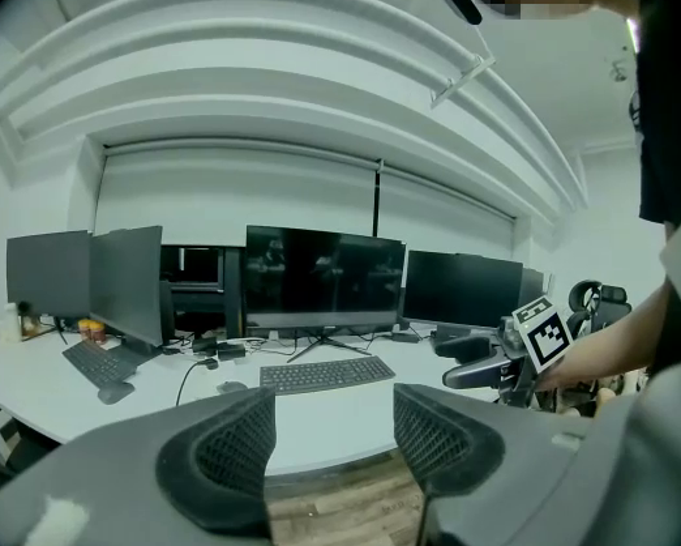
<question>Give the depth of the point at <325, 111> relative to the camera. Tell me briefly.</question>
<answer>Estimated at 88.6cm.</answer>
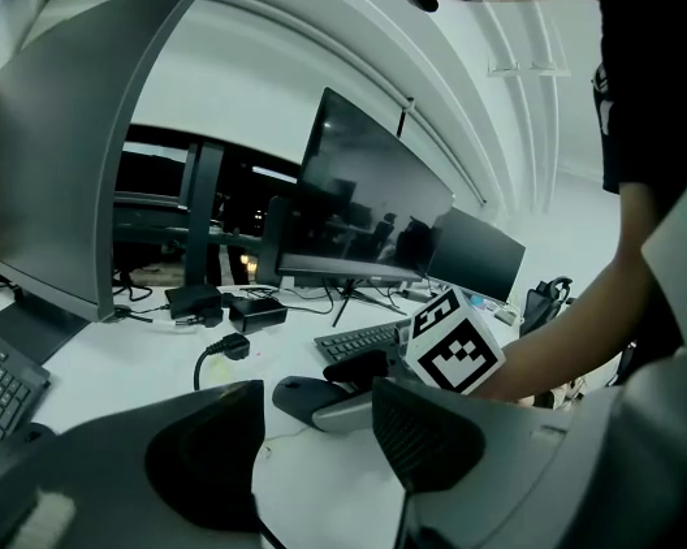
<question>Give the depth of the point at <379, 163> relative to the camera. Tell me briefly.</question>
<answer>Estimated at 41.5cm.</answer>
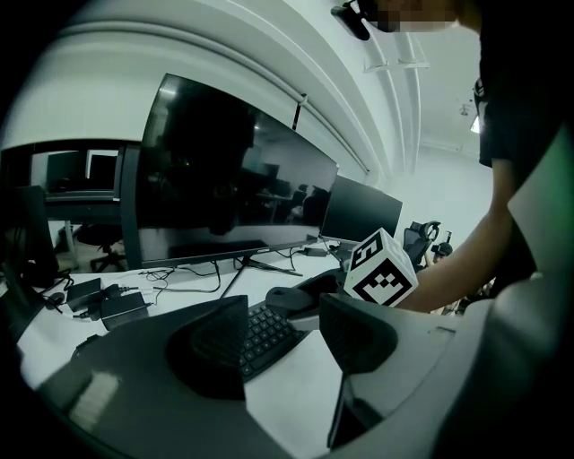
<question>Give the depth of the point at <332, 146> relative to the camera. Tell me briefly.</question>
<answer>Estimated at 115.5cm.</answer>
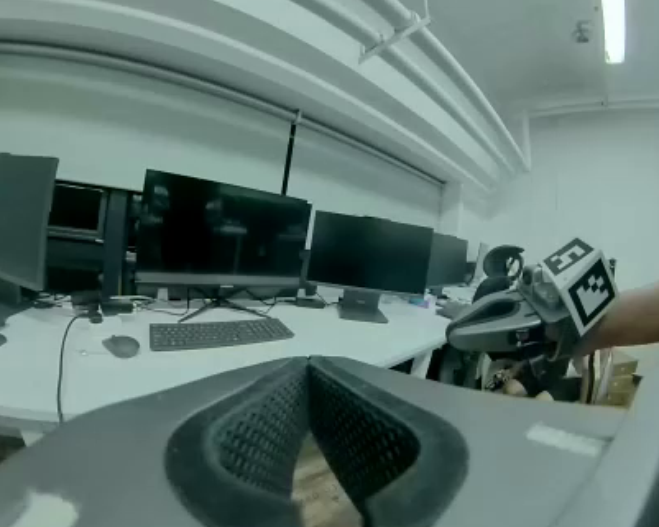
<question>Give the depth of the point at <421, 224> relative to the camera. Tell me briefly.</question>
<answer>Estimated at 225.6cm.</answer>
